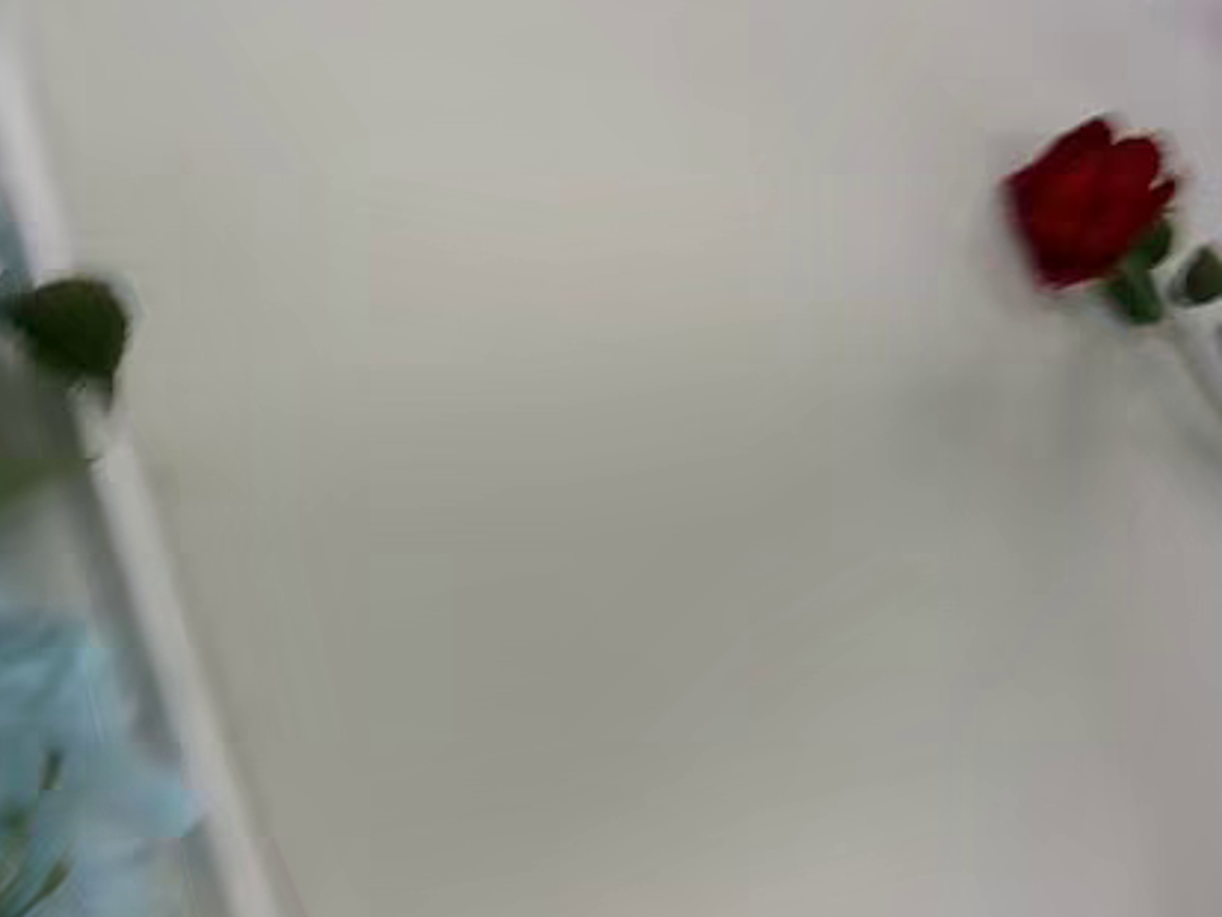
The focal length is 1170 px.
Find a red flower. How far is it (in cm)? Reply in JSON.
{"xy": [1081, 208], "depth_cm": 60.5}
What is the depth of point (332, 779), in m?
0.383
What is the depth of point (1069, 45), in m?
0.718
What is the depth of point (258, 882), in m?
0.327
